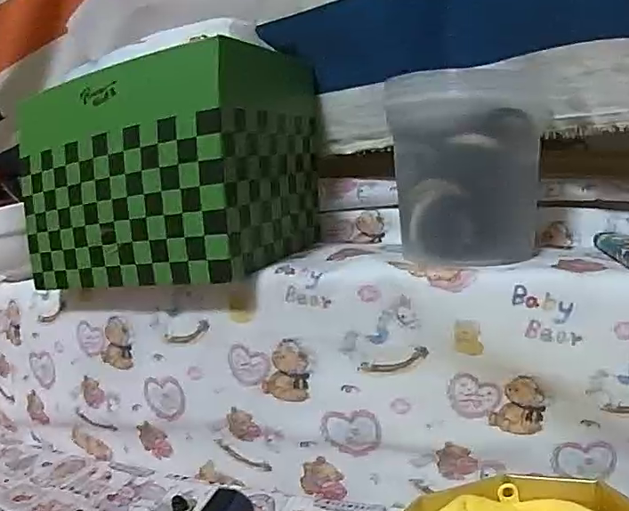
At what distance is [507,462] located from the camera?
0.876 ft

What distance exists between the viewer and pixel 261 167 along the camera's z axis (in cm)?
32.0

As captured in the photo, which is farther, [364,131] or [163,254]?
[364,131]

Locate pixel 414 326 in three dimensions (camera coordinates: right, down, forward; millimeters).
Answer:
(51, 37, 277)

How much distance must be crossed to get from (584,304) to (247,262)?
0.18 metres

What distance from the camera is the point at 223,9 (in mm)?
332

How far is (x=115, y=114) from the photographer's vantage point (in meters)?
0.30

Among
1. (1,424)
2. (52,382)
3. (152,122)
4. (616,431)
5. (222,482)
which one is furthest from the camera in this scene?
(1,424)

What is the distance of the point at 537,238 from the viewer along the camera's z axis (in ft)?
1.11

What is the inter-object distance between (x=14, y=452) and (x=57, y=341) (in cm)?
13.0

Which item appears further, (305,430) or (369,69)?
(369,69)

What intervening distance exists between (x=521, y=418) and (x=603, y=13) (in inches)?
9.29

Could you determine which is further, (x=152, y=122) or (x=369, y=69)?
(x=369, y=69)

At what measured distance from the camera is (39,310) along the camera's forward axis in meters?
0.39

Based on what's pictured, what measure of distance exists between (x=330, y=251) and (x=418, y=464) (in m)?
0.14

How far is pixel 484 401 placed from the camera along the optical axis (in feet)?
0.88

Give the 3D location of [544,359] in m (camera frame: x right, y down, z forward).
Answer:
(0.111, 0.050, 0.245)

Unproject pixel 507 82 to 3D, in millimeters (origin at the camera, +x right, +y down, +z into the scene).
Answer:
(94, -92, 260)

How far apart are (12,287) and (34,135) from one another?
142 mm

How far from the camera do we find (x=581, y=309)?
237 millimetres

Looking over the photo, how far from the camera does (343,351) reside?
11.63 inches

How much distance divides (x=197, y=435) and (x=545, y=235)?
0.27 m

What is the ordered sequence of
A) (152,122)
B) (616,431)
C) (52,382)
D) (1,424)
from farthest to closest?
1. (1,424)
2. (52,382)
3. (152,122)
4. (616,431)
